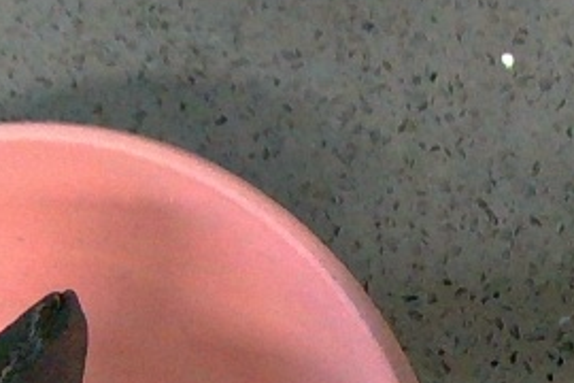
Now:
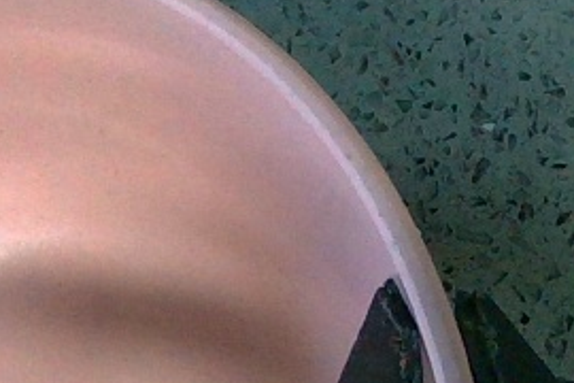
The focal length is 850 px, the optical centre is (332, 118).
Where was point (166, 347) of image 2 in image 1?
out of view
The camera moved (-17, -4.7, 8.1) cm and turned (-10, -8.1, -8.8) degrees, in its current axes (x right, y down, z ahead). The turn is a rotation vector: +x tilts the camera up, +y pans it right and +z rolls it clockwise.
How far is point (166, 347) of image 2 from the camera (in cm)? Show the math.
Same point in image 1: out of view, so can't triangulate
Estimated depth ≈ 13.2 cm
